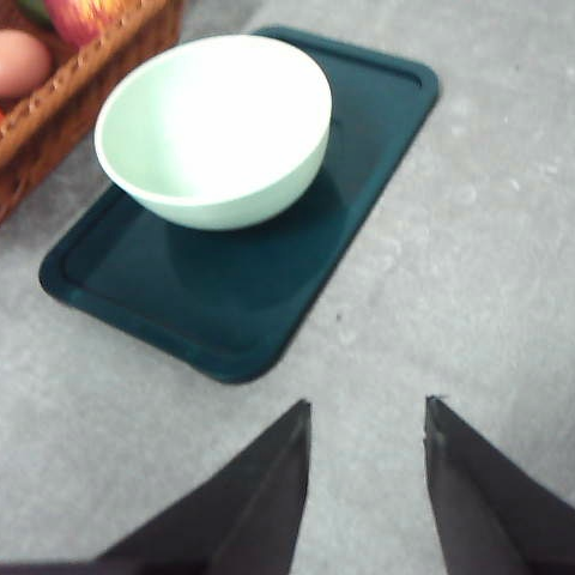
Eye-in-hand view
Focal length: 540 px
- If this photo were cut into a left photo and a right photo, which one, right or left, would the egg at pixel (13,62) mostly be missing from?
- Right.
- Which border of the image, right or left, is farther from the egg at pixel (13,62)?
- Right.
